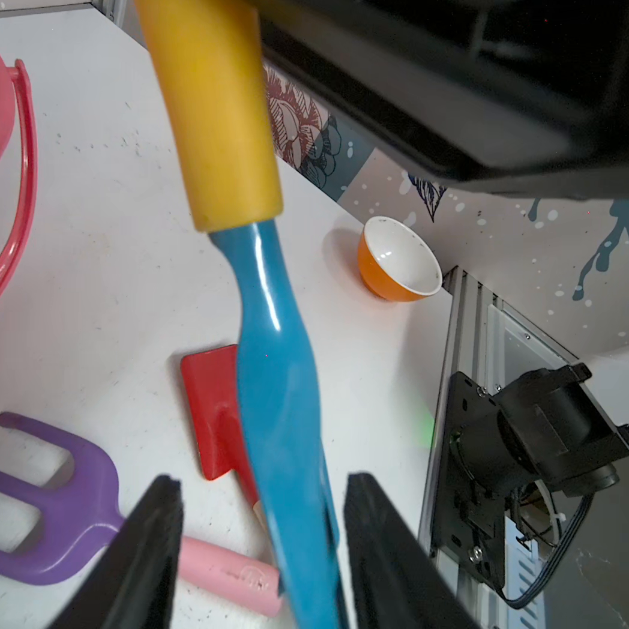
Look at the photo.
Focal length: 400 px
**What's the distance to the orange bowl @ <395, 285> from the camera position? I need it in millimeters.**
474

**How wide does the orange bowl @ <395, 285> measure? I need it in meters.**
0.111

